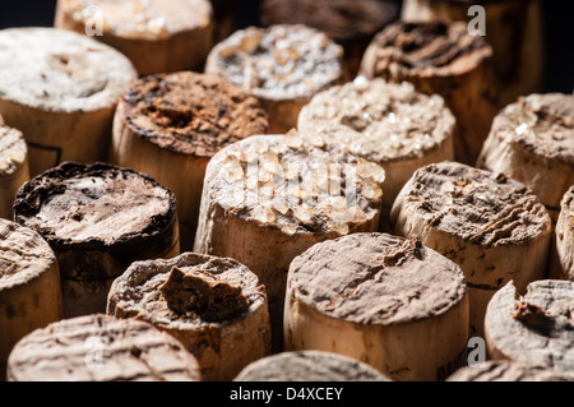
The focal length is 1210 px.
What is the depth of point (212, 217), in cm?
15.8
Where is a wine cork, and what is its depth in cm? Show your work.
Location: (285, 206)
Edges: (195, 244), (376, 165)
Size in pixels = √((376 − 195)² + (244 − 165)²) = 197 px
Real size ≈ 2.6 cm
Distance = focal length × real size ÷ size in pixels = 1210 × 2.6 ÷ 197 = 16.0 cm
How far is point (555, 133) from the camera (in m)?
0.176
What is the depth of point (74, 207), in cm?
15.7
